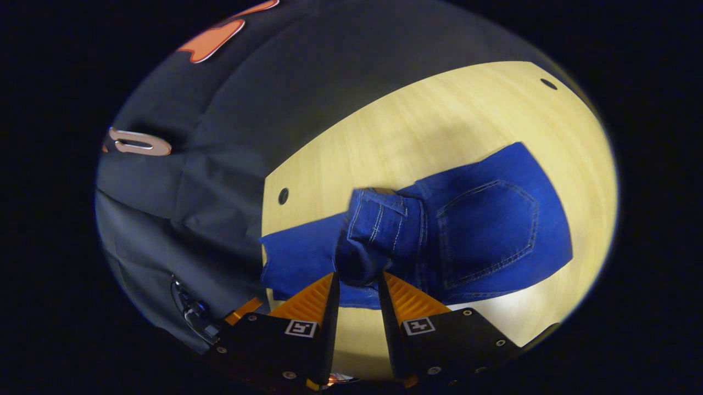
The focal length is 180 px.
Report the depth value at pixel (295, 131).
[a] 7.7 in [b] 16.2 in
[b] 16.2 in
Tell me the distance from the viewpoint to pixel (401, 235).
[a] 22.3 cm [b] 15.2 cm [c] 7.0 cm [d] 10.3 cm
[a] 22.3 cm
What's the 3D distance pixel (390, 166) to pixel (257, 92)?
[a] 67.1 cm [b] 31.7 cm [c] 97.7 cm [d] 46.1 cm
[b] 31.7 cm
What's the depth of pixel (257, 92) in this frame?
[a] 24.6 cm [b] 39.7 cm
[a] 24.6 cm
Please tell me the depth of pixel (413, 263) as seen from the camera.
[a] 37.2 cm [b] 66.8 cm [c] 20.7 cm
[c] 20.7 cm
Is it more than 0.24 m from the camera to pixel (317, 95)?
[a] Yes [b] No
[a] Yes
